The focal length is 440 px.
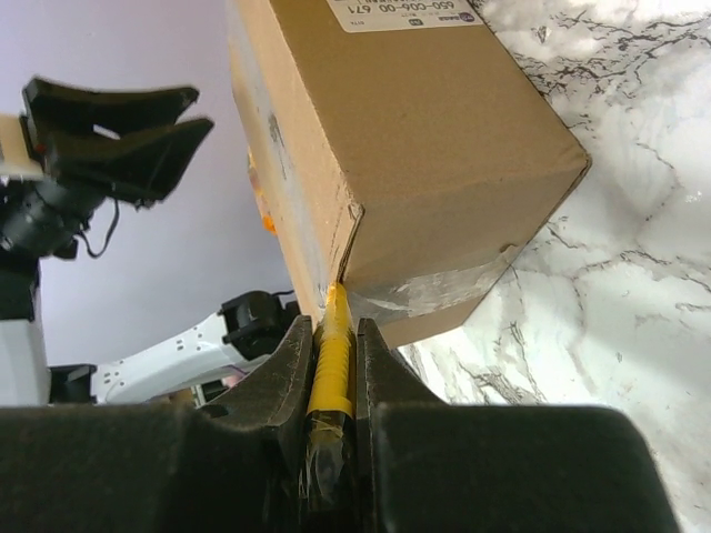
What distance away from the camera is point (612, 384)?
0.191 meters

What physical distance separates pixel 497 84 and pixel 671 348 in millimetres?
127

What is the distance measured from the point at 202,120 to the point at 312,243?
215 millimetres

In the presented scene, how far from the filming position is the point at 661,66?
144 mm

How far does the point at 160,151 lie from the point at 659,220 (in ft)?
1.141

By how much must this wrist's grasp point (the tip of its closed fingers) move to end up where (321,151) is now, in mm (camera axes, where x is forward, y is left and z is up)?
(17, 8, 64)

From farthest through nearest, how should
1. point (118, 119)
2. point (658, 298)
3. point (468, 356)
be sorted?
point (118, 119)
point (468, 356)
point (658, 298)

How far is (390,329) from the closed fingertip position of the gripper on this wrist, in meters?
0.105

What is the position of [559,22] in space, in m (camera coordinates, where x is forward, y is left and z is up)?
(0.178, -0.083, 0.101)

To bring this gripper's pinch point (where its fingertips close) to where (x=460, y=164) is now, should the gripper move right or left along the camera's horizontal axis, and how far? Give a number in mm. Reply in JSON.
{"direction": "right", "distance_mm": 44}

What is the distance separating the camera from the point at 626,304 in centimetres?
17.6

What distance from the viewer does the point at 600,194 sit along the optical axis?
17.6 centimetres

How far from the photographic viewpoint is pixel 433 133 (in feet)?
0.549

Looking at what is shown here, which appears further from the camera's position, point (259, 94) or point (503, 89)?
point (259, 94)

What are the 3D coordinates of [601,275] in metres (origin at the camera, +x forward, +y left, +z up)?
(0.184, -0.103, -0.003)

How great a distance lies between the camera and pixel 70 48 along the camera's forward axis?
0.628m

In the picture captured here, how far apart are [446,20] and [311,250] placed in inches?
5.11

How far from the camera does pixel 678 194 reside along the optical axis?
0.484ft

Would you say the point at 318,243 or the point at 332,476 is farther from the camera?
the point at 318,243

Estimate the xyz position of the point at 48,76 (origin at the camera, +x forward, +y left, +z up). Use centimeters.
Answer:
(63.3, 45.5, 28.3)

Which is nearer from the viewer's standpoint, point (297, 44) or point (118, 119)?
point (297, 44)

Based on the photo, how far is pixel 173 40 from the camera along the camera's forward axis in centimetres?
66.9

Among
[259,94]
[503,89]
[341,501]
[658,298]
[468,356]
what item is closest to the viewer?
[341,501]

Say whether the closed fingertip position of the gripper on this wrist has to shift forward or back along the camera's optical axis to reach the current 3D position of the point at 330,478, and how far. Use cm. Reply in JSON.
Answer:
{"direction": "back", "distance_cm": 7.1}

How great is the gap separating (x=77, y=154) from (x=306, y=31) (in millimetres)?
222

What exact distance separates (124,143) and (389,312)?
0.256 m

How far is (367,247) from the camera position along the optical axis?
16.7cm
